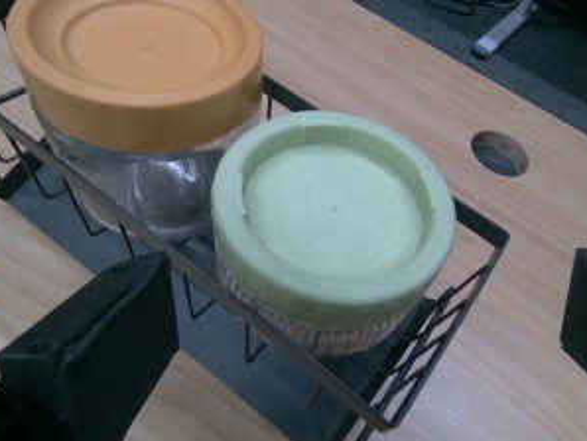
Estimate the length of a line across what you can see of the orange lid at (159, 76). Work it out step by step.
Real size ≈ 6.9 cm
Endpoints: (24, 76), (260, 76)
Size in the image = 260 - 24 = 236 px
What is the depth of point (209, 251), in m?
0.23
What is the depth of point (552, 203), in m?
0.33
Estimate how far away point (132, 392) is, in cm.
7.1
